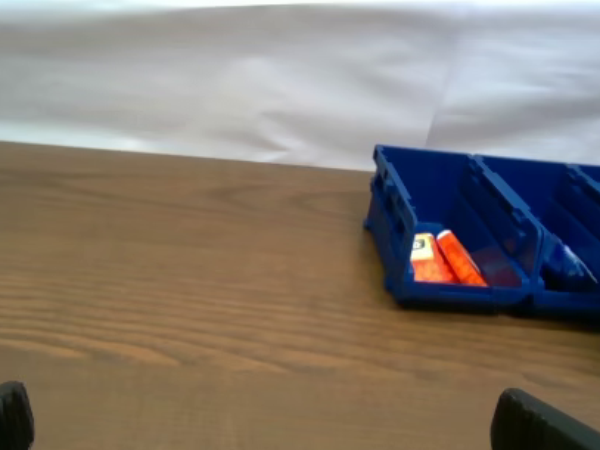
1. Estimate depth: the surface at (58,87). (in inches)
21.9
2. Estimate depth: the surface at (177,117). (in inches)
22.9
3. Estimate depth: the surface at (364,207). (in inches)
21.7
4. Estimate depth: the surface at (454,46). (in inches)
22.0
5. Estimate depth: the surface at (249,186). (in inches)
21.8
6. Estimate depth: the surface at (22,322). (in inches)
12.7
